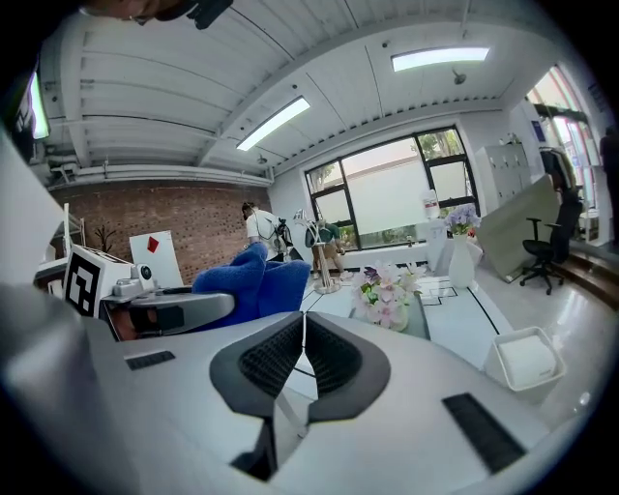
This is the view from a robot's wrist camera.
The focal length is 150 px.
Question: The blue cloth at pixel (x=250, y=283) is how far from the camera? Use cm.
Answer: I'd say 13.8 cm.

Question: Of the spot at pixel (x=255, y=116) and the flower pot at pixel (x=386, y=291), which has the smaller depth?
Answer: It looks like the flower pot at pixel (x=386, y=291) is nearer.

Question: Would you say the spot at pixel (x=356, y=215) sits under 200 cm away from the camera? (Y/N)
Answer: N

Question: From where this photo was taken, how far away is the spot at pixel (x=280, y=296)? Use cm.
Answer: I'd say 14.8 cm.

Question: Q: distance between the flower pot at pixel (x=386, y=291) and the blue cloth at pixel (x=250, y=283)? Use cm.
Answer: Close to 30.4 cm.

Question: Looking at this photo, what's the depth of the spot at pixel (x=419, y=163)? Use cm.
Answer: It's 228.8 cm away.

